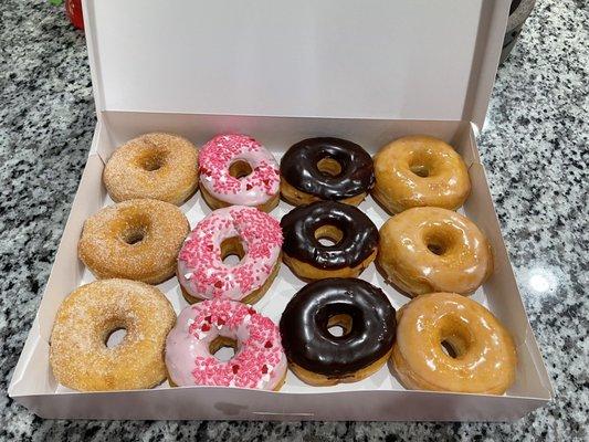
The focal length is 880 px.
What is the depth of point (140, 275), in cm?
71.3
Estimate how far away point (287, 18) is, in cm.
73.5
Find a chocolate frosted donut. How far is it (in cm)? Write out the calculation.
Pixel: (329, 347)
Edges: (286, 353), (392, 307)
Size in pixels = √((392 − 286)² + (353 − 307)²) = 116 px
Actual size ≈ 8.7 cm
Distance from the camera = focal length × actual size / size in pixels = 880 × 8.7 / 116 = 66.0 cm
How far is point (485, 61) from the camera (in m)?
0.745
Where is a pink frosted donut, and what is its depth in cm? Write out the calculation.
Pixel: (220, 333)
Edges: (166, 339), (285, 356)
Size in pixels = √((285 − 166)² + (356 − 339)²) = 120 px
Actual size ≈ 9.0 cm
Distance from the camera = focal length × actual size / size in pixels = 880 × 9.0 / 120 = 66.0 cm
